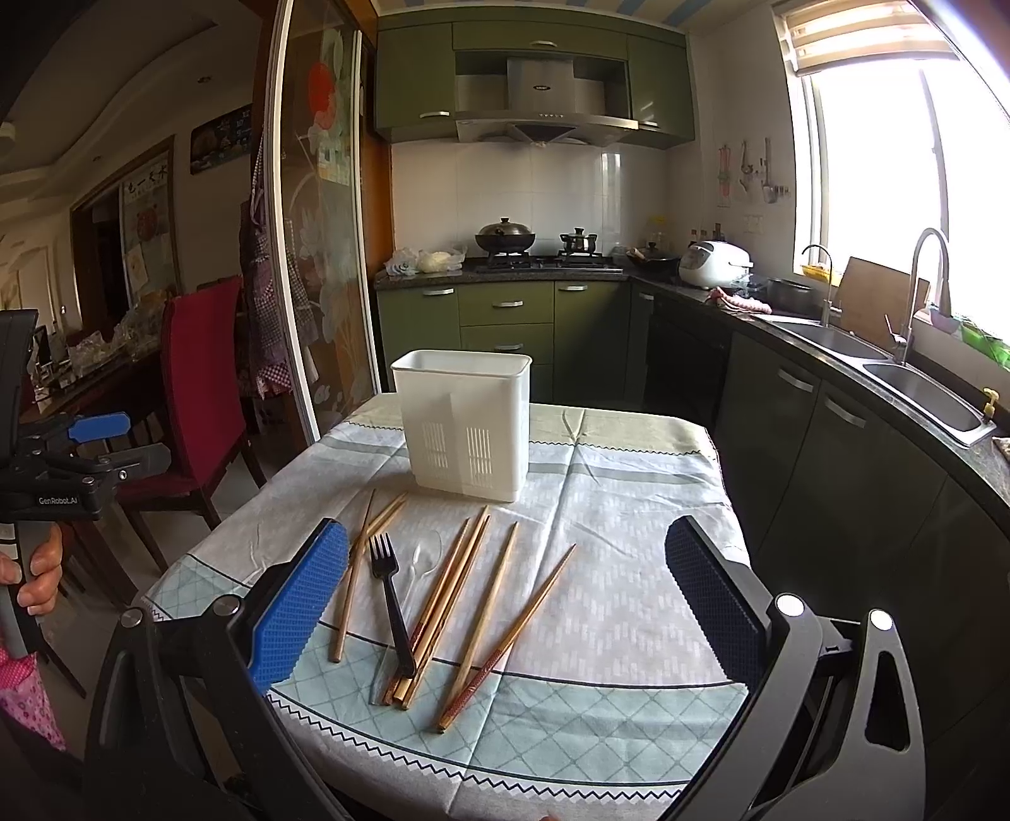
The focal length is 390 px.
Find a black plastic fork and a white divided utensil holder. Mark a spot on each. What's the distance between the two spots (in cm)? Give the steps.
Black plastic fork: at (384, 559), depth ≈ 36.0 cm
White divided utensil holder: at (464, 403), depth ≈ 39.2 cm
Offset in the image plane ≈ 17.7 cm
Depth offset = 39.2 - 36.0 = 3.2 cm
Straight-line distance = √(offset in the image plane² + depth offset²) = √(17.7² + 3.2²) = 18.0 cm
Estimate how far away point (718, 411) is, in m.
1.153
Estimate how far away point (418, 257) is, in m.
1.903
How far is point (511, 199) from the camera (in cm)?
208.1
